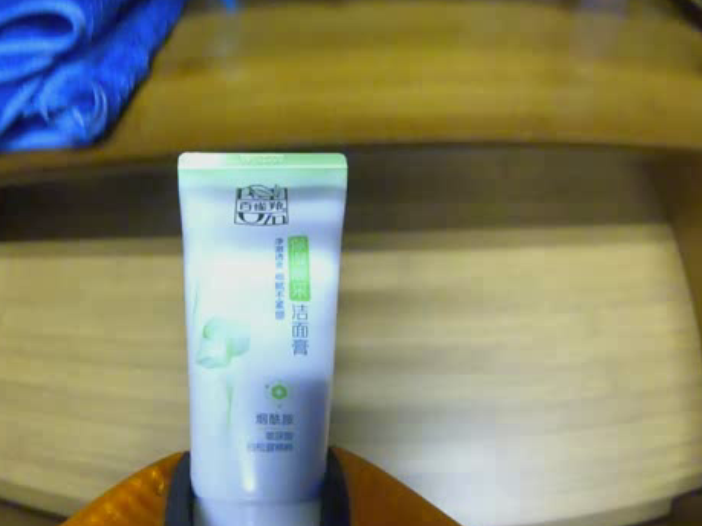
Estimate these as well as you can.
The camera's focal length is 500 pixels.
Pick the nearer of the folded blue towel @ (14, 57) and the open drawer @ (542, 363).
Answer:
the folded blue towel
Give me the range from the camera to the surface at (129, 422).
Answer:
24.3 cm
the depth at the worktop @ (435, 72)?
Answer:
19.8 cm
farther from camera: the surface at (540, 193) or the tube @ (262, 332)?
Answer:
the surface at (540, 193)
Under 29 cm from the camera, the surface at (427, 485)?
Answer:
yes
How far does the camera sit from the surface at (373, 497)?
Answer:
10.6 cm
